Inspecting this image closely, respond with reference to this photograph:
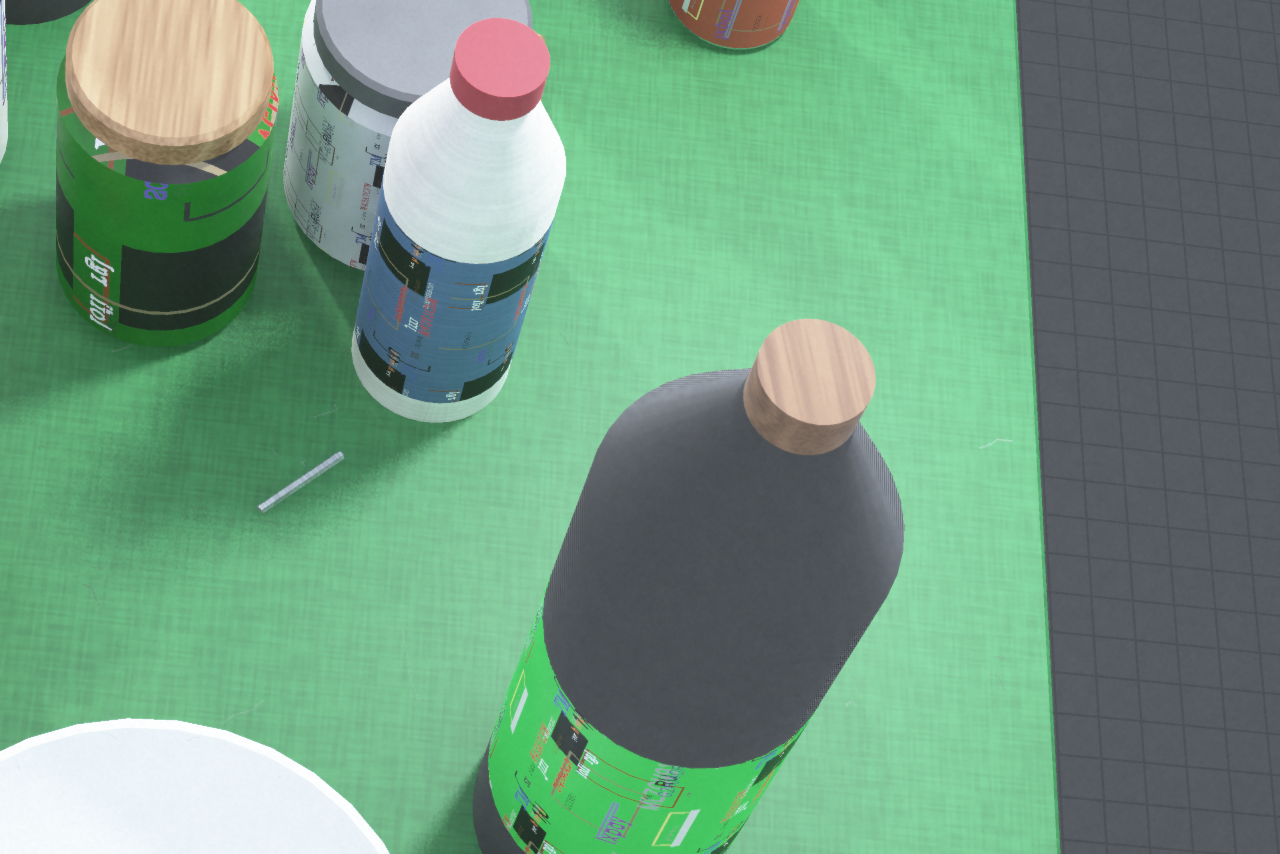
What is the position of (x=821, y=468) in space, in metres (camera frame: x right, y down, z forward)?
(0.046, 0.010, 0.696)

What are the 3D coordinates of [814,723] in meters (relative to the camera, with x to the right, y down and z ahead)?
(0.062, 0.105, 0.981)

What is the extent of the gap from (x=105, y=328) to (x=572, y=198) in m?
0.189

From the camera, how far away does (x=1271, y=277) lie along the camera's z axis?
2.258m

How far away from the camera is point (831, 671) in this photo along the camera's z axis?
0.762 metres

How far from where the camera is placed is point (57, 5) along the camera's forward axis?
1054 mm

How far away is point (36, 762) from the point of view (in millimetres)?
873

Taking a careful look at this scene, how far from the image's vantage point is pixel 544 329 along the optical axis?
1036mm

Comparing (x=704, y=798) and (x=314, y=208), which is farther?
(x=314, y=208)

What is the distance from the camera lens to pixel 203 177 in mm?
906

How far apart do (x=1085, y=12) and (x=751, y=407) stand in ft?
5.708

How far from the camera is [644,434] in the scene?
2.401 feet

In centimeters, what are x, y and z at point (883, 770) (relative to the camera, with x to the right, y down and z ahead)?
(8.6, 12.1, 97.7)

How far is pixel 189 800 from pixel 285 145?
0.912 ft

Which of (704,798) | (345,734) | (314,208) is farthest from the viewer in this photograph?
(314,208)

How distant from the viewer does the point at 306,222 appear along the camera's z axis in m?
1.023

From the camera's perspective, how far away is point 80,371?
3.255 ft

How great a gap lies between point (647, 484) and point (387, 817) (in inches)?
10.16

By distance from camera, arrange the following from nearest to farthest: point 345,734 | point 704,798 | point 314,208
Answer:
point 704,798, point 345,734, point 314,208

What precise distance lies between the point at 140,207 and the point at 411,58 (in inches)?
4.16

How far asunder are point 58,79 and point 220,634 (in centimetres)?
19.7
